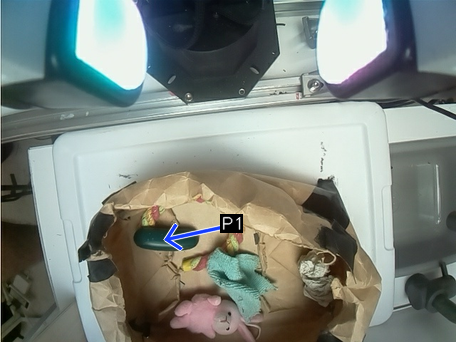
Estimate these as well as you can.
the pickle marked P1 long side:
7.7 centimeters
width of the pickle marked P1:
2.7 centimeters
